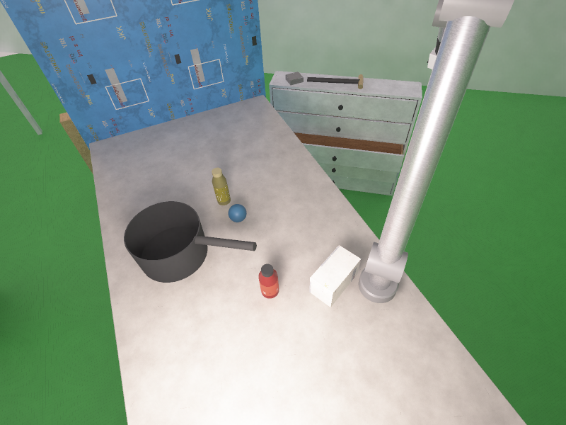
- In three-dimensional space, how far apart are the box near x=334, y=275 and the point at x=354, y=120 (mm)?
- Roughly 1330 millimetres
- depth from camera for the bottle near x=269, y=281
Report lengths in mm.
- Roughly 833 millimetres
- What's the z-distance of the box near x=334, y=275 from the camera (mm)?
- Roughly 843 millimetres
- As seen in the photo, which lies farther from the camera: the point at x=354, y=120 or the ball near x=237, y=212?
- The point at x=354, y=120
